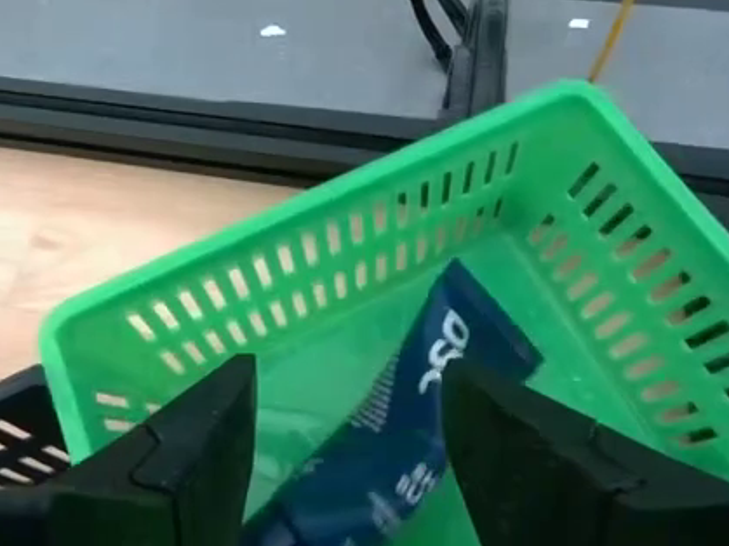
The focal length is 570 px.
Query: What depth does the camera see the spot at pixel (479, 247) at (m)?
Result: ~0.198 m
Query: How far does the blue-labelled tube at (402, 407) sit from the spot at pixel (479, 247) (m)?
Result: ~0.069 m
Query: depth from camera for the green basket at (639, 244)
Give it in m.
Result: ~0.162 m
